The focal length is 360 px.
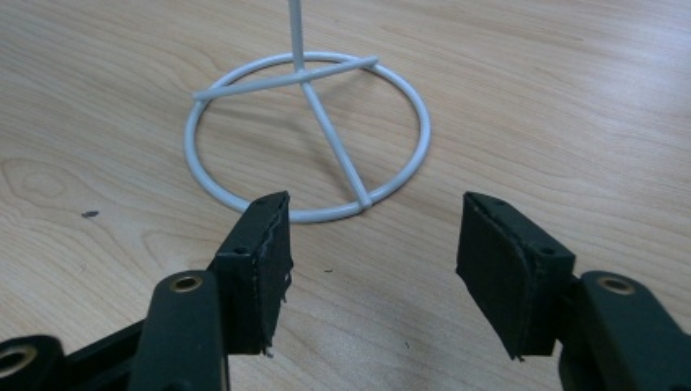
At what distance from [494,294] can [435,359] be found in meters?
0.058

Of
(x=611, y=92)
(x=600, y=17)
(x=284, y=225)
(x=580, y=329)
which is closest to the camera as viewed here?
(x=580, y=329)

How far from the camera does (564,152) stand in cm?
19.2

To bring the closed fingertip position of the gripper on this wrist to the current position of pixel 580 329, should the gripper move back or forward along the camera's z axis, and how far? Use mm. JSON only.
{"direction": "back", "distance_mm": 49}

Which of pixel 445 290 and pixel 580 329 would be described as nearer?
pixel 580 329

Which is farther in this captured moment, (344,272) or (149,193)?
(149,193)

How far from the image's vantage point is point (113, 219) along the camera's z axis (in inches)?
6.40

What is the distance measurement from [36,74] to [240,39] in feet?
0.435

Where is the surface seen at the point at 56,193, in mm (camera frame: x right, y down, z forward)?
(-141, -1, 171)

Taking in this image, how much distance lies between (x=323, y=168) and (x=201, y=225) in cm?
6.5

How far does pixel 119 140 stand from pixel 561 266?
212 mm

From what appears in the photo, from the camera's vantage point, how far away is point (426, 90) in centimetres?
22.4

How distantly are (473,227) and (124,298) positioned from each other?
0.134 m

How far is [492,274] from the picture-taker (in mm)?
83

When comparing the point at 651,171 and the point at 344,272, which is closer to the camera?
the point at 344,272

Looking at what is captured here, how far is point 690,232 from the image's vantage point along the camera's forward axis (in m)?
0.162

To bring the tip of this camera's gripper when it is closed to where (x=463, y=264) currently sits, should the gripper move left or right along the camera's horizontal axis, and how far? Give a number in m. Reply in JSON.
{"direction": "right", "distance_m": 0.024}

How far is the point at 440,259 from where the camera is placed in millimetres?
152

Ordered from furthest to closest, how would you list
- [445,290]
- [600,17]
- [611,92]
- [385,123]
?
[600,17] > [611,92] > [385,123] > [445,290]

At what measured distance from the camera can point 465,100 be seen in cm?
21.8

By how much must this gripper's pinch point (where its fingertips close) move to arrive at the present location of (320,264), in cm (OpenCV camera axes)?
(-1.9, 2.3, 3.7)

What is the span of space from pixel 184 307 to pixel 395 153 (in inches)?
5.80

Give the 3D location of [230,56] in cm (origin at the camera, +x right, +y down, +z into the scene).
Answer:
(-7.9, -9.6, 24.5)

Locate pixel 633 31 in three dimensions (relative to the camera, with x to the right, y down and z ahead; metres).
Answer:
(0.224, -0.127, 0.273)

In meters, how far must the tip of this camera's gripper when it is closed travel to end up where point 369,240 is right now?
0.047

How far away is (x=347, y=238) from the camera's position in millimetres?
158

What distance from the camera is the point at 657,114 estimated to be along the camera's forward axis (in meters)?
0.213
